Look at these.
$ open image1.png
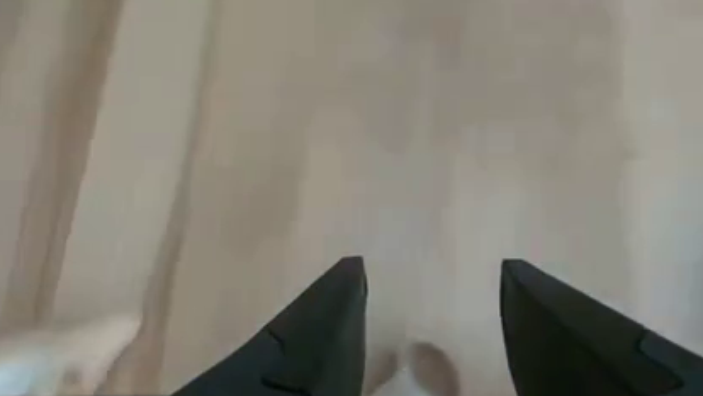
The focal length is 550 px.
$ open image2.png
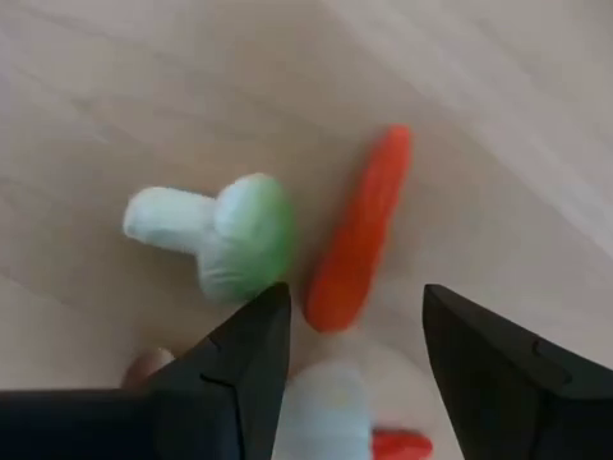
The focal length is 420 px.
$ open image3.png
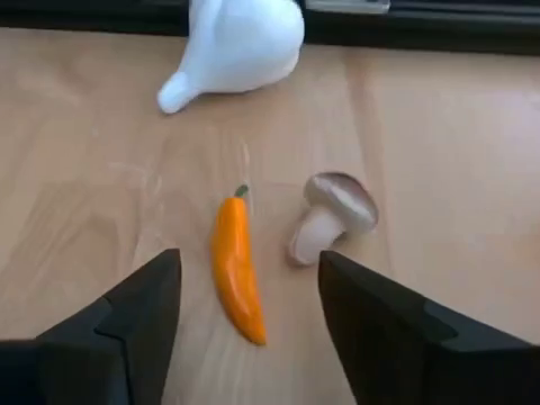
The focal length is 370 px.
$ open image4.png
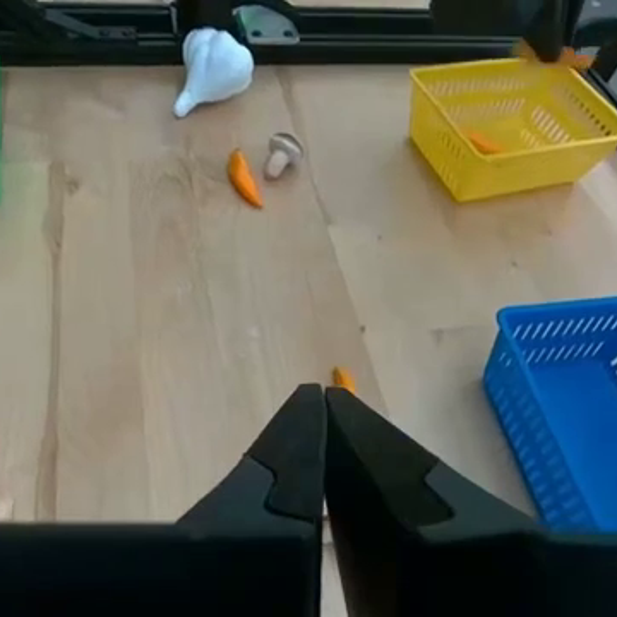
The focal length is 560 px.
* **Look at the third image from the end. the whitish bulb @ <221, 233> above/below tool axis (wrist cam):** Up: 2.3 cm
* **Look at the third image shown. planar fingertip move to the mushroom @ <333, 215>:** Right: 3.1 cm and up: 0.6 cm
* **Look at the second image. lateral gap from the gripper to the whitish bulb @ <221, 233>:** Left: 3.2 cm
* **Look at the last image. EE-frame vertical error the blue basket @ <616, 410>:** Down: 12.3 cm
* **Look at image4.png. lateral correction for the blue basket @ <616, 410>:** Right: 20.2 cm
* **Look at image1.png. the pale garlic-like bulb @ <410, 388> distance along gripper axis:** 7.5 cm
